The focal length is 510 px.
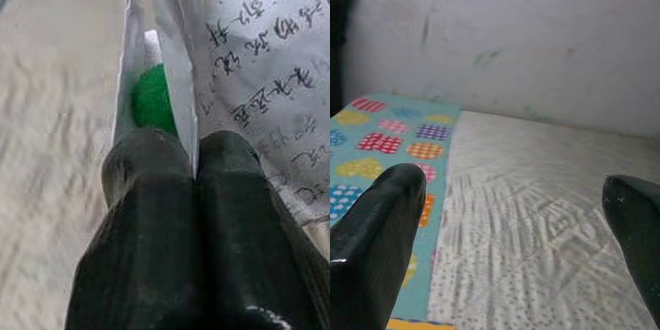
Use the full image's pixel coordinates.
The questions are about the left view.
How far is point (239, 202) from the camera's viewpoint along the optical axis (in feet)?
0.234

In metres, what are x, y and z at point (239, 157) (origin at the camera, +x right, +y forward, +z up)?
(0.013, 0.087, 0.001)

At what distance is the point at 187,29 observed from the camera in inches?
4.55

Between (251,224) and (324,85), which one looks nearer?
(251,224)

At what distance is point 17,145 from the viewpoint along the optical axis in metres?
0.676

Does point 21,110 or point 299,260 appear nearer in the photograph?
point 299,260

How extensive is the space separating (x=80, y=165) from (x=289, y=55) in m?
0.547

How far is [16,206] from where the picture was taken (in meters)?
0.591

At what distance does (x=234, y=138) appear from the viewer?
0.319 ft

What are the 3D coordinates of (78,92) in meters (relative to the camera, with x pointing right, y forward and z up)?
(-0.134, 0.772, 0.110)

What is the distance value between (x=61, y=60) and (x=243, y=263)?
82.6cm

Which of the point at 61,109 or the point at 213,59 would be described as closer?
the point at 213,59

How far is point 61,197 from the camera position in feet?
1.977

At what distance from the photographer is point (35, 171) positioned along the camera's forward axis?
637 mm

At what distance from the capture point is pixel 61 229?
56.4cm

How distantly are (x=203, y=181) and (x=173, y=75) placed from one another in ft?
0.097
